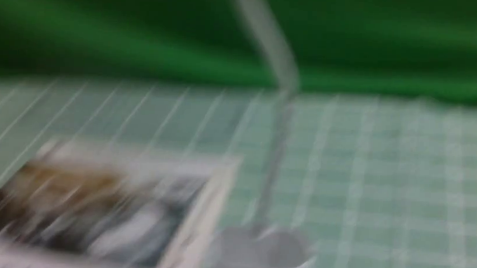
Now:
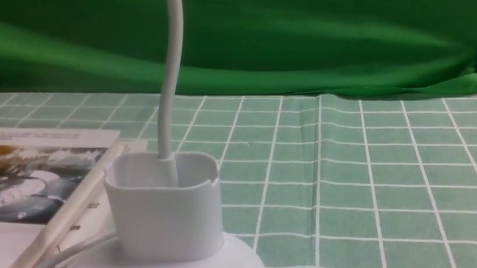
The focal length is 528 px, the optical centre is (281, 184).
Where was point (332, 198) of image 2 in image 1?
[417, 243]
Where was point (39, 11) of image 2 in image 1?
[135, 12]
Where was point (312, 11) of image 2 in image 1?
[408, 16]
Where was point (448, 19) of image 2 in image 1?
out of view
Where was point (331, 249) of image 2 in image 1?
out of view
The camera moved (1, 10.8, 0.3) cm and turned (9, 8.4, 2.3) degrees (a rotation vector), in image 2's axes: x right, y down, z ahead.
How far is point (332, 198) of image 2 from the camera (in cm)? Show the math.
Match in image 1: (417, 243)
Lens distortion: small
With the camera's turn undone = (417, 243) rotated by (-9, -8.4, -2.3) degrees = (343, 322)
Disparity in y = 322 − 198 = 124 px
Pixels from centre = 322 − 184 = 138 px
Depth = (focal length × move down − pixels from centre × move ahead) / disparity = (528 × 10.8 − 138 × 0.3) / 124 = (5702.4 − 41.4) / 124 = 5661 / 124 = 45.7 cm
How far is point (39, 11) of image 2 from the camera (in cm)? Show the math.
Match in image 1: (135, 12)
Lens distortion: small
With the camera's turn undone = (135, 12) rotated by (-9, -8.4, -2.3) degrees = (49, 101)
Disparity in y = 101 − 11 = 90 px
Pixels from centre = 101 − 184 = -83 px
Depth = (focal length × move down − pixels from centre × move ahead) / disparity = (528 × 10.8 − (-83) × 0.3) / 90 = (5702.4 − (-24.9)) / 90 = 5727.3 / 90 = 63.6 cm
